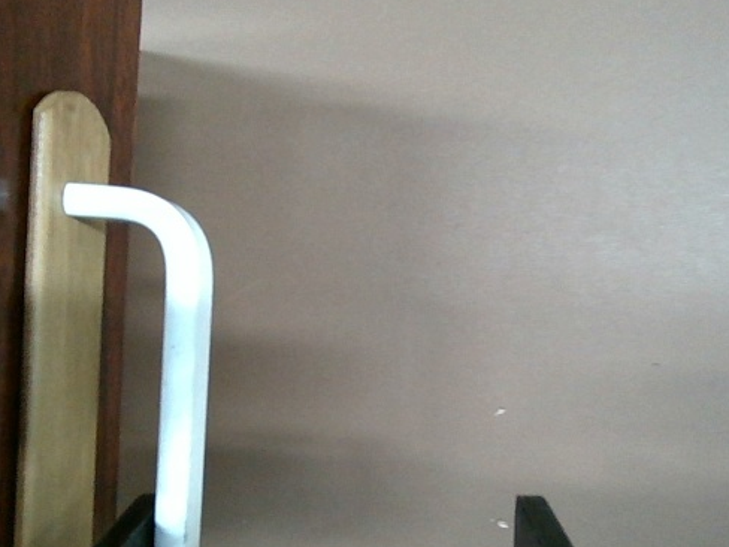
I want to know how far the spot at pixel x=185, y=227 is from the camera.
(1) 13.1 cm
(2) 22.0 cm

(1) 13.1 cm

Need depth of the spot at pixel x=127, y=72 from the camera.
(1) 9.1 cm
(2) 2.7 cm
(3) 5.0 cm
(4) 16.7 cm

(4) 16.7 cm

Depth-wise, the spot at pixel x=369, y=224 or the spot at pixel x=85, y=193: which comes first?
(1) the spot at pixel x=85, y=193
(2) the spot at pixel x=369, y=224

(1) the spot at pixel x=85, y=193

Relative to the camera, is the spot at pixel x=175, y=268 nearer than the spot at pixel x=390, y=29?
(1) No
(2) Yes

(2) Yes

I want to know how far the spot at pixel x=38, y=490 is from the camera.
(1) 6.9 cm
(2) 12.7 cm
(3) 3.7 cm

(2) 12.7 cm

